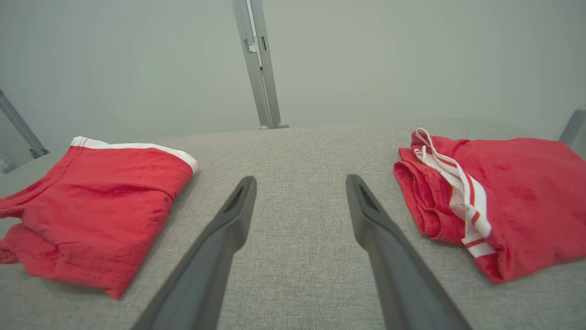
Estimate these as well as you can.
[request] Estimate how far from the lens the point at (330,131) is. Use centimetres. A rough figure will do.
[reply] 40 centimetres.
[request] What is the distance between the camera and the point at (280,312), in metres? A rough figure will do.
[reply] 0.16 metres.
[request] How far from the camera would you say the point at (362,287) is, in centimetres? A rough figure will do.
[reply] 17 centimetres.
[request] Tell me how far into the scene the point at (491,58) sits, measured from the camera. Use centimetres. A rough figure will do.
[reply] 59 centimetres.
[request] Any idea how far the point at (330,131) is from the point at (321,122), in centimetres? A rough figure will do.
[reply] 36 centimetres.
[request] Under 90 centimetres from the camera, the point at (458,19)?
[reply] Yes.
